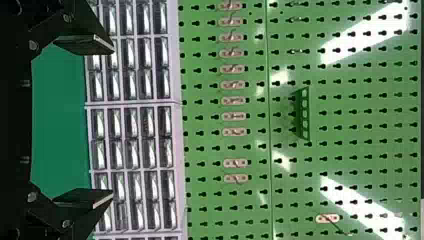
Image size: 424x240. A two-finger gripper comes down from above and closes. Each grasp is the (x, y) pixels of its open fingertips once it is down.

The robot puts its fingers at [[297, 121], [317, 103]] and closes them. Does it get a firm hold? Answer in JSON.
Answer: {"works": true}

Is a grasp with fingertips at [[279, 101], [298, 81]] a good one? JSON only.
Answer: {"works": false, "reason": "misses"}

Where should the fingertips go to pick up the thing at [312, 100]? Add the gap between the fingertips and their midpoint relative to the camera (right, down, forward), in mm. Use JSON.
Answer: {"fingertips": [[296, 108], [316, 97]], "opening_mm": 69, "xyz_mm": [279, -56, 643]}

